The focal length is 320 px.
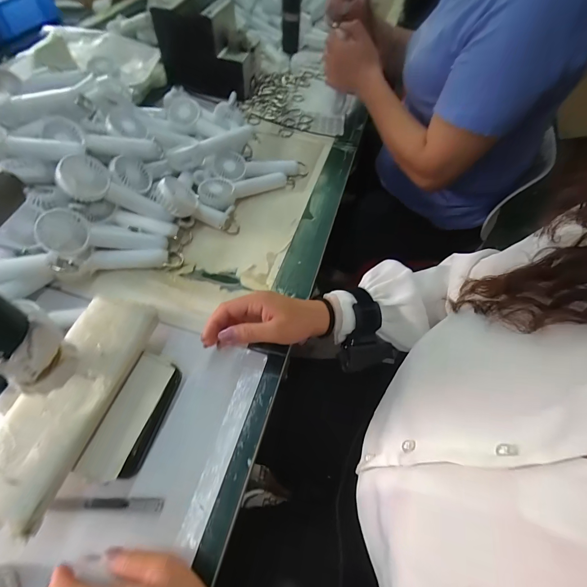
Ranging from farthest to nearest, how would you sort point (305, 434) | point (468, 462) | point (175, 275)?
1. point (305, 434)
2. point (175, 275)
3. point (468, 462)

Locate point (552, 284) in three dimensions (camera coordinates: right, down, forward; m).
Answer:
(0.165, -0.006, 0.202)

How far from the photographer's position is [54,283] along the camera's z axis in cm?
42.9

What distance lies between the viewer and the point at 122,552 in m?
0.268

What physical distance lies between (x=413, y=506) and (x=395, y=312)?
0.701 ft

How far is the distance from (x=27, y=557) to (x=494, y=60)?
2.435 ft

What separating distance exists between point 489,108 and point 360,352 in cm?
38.6

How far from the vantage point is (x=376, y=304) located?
388mm

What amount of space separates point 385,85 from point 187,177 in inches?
15.28

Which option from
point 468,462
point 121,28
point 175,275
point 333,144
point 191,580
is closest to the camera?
point 468,462

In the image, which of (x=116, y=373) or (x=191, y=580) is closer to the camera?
(x=191, y=580)

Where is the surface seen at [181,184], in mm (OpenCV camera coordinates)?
(-166, -162, 472)

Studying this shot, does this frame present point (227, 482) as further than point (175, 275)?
No

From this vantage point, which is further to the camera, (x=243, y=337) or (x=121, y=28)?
(x=121, y=28)

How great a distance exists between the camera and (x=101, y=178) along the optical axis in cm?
42.3

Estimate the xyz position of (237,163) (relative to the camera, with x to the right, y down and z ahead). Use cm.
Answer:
(-9.4, -21.9, 53.4)

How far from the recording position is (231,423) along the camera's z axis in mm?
344

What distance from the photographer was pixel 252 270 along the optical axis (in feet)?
1.490

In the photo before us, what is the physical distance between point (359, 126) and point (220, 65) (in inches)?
12.34

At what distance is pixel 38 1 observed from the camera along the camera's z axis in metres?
0.896

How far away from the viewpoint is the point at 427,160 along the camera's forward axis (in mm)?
536

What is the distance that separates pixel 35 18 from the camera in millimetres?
920

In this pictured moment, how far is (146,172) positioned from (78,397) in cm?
33.9
